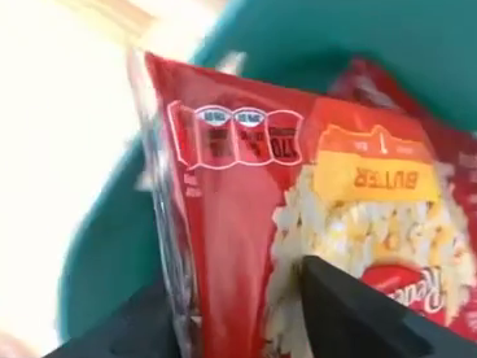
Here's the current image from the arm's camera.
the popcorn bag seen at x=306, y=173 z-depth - 10.5 centimetres
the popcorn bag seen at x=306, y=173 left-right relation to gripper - right
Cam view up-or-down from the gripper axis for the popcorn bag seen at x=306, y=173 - up
